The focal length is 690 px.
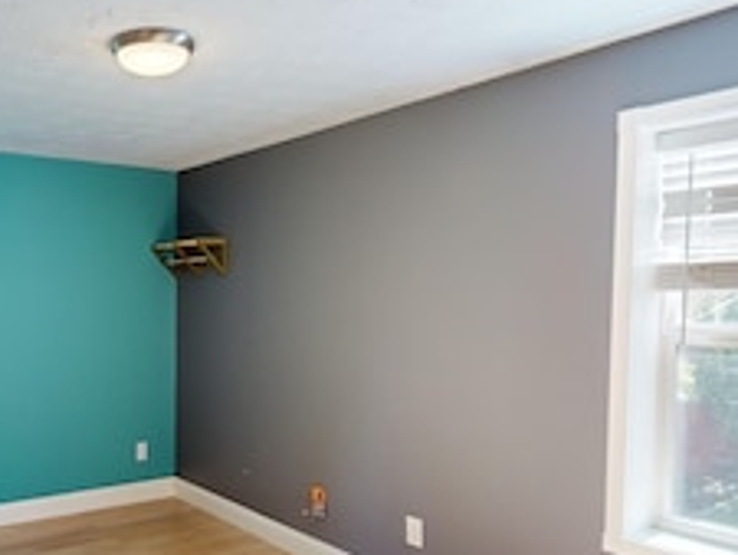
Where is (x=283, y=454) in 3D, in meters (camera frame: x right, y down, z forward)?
(-0.48, 0.93, 3.58)

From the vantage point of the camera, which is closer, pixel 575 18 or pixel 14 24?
pixel 14 24

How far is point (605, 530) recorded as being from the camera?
2.55 meters

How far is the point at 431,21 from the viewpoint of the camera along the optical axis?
227 cm

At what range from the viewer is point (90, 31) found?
2.00 m

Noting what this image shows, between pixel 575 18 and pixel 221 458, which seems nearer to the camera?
pixel 575 18

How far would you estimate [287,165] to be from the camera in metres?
3.60

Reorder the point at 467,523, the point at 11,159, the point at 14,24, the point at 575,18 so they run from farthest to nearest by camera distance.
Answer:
the point at 11,159
the point at 467,523
the point at 575,18
the point at 14,24

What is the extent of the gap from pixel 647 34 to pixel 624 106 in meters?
0.21

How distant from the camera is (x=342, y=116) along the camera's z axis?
10.7 ft

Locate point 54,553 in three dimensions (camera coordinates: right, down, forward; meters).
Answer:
(-1.56, 1.39, 3.05)

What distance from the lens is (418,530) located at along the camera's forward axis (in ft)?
9.87

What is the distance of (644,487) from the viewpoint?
2585mm

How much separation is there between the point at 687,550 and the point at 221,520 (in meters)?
2.30

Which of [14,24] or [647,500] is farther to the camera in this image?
[647,500]

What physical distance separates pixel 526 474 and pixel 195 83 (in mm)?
1875

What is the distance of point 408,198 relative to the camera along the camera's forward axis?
3114mm

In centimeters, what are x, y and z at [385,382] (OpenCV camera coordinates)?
(1, 47, 317)

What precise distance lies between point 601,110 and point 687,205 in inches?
15.5

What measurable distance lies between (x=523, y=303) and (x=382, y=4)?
119 centimetres

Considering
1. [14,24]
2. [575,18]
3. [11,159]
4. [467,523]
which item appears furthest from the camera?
[11,159]

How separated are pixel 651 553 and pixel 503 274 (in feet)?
3.30

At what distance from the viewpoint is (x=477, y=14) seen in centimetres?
226
